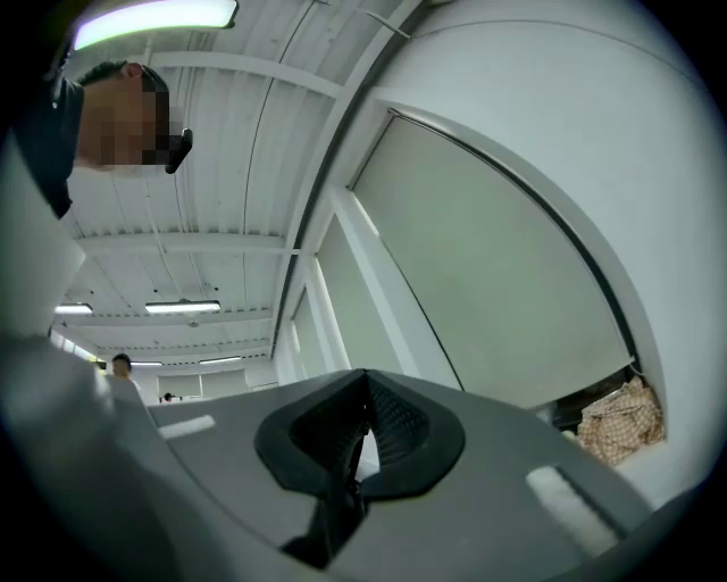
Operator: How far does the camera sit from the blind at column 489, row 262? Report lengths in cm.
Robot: 61.2 centimeters
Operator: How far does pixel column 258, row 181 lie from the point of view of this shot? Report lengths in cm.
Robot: 125.0 centimeters
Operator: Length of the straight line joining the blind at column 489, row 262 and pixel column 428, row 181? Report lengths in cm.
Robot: 52.9 centimeters
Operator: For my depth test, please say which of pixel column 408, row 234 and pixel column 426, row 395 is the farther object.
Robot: pixel column 408, row 234
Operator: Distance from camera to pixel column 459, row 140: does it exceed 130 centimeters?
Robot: no
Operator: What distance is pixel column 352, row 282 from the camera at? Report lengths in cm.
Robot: 132.5 centimeters
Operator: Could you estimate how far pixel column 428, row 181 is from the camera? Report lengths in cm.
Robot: 79.8 centimeters
